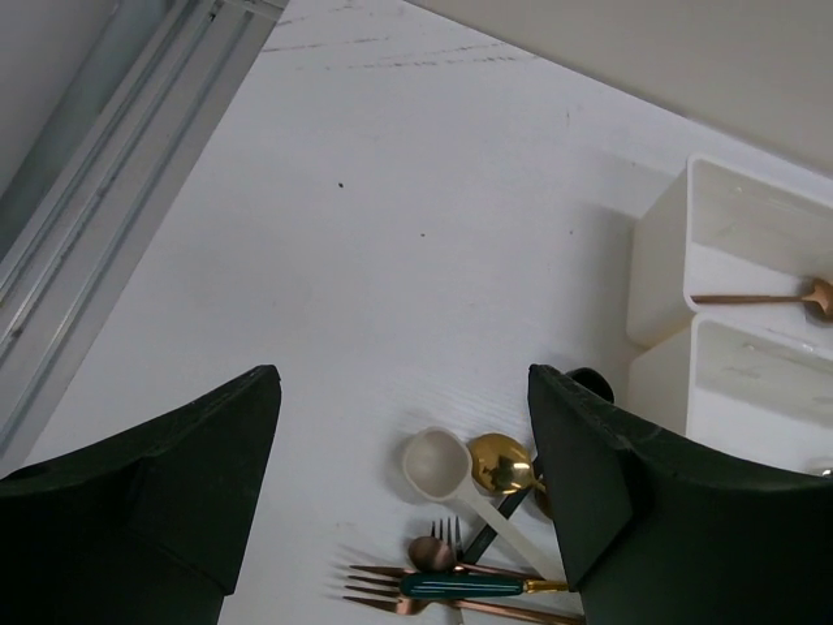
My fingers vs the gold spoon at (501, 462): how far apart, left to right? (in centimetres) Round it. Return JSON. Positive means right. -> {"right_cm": 6}
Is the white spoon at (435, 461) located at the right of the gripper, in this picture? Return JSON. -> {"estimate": true}
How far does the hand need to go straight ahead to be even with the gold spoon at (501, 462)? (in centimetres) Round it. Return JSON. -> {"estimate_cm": 7}
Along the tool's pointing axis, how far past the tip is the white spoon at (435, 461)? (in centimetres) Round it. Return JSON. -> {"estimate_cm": 7}
